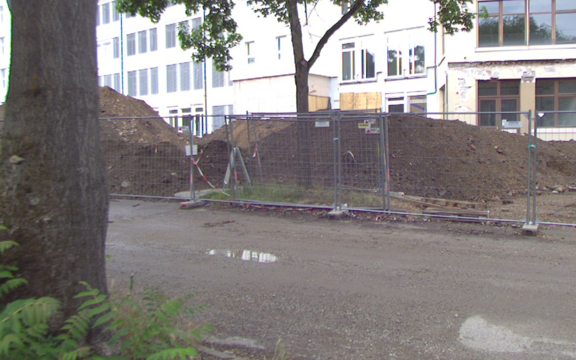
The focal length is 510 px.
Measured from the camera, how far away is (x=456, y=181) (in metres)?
13.2

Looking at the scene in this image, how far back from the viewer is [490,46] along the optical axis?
2584 cm

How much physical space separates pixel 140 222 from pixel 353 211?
4.06m

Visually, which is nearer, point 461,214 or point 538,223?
point 538,223

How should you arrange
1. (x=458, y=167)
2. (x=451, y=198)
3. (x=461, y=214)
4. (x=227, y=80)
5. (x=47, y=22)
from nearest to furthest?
(x=47, y=22) < (x=461, y=214) < (x=451, y=198) < (x=458, y=167) < (x=227, y=80)

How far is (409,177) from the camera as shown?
528 inches

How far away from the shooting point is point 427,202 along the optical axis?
35.9 ft

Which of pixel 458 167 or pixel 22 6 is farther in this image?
pixel 458 167

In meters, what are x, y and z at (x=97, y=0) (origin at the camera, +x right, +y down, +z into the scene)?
(-1.11, -1.01, 2.95)

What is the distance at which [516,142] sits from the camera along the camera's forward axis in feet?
53.5

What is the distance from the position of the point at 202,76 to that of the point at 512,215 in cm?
3969

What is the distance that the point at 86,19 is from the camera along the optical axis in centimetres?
281

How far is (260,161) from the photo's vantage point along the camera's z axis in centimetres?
1305

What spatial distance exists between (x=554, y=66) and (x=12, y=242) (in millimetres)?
26019

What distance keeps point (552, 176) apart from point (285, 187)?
9270mm

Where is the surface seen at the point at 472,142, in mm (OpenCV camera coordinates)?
(5473, -1057, 14679)

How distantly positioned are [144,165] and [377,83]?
24.0 metres

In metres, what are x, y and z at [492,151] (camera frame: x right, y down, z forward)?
(6.08, -0.82, 14.75)

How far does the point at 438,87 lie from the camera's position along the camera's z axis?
3201cm

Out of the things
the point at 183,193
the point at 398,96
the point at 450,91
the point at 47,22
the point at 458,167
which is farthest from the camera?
the point at 398,96

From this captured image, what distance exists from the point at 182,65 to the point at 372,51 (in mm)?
20862

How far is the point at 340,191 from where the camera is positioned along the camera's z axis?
11185 mm
